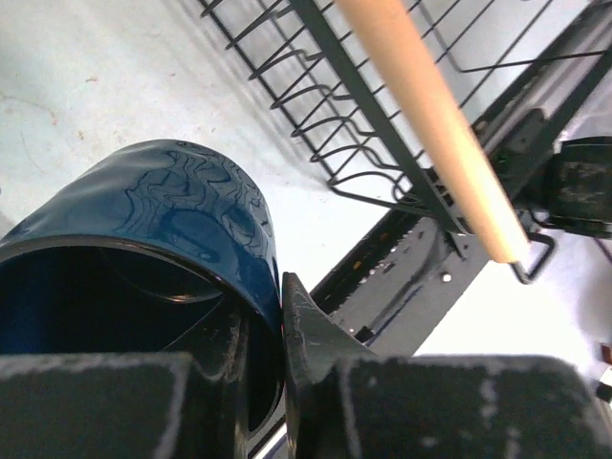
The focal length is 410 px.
Out of pixel (87, 73) and pixel (480, 193), which is closer in?
Answer: pixel (480, 193)
Out of pixel (230, 309) and pixel (611, 98), which is closer in?
Answer: pixel (230, 309)
Out of pixel (557, 62) and pixel (446, 218), which is closer in?
Answer: pixel (446, 218)
How far from the camera would you say pixel (395, 215) is in millimetres?
Answer: 430 millimetres
From pixel (230, 309), how far is pixel (557, 62) in millimetres?
Answer: 577 millimetres
Estimate the real-world distance between pixel (395, 215) and pixel (611, 98). (Unit: millimetres)
Answer: 403 millimetres
